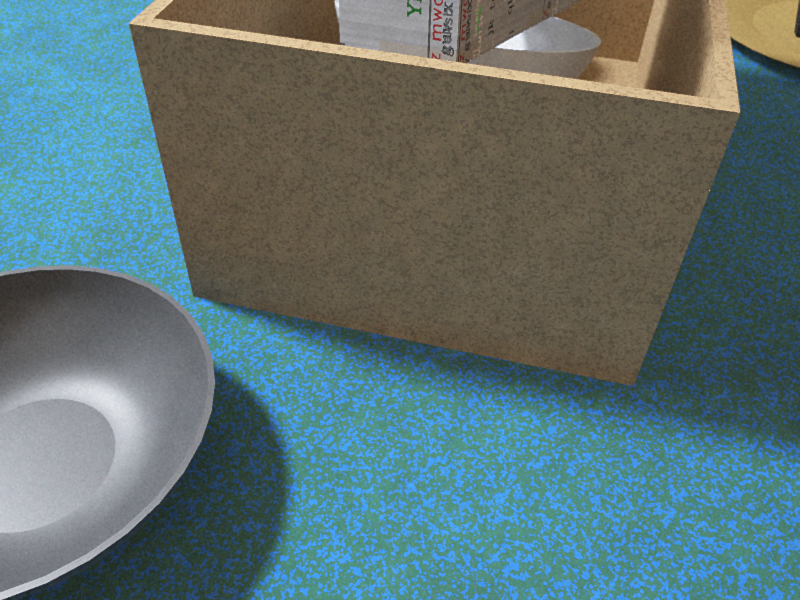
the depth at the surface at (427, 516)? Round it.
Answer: About 14in
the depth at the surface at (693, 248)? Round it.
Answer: About 20in
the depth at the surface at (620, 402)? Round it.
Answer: About 16in
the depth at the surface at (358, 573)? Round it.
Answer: About 13in
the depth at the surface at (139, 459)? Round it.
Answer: About 14in
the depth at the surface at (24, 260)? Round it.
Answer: About 19in
